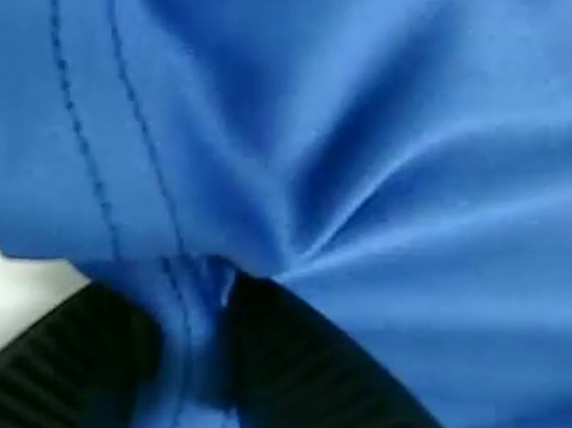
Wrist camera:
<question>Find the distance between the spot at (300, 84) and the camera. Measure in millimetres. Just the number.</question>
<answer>94</answer>
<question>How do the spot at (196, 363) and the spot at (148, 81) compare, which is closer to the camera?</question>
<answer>spot at (148, 81)</answer>
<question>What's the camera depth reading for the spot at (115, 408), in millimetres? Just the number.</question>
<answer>103</answer>
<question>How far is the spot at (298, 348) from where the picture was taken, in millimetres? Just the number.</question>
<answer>106</answer>
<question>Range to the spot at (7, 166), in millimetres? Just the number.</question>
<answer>92</answer>
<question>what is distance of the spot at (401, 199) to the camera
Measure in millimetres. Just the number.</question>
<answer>110</answer>
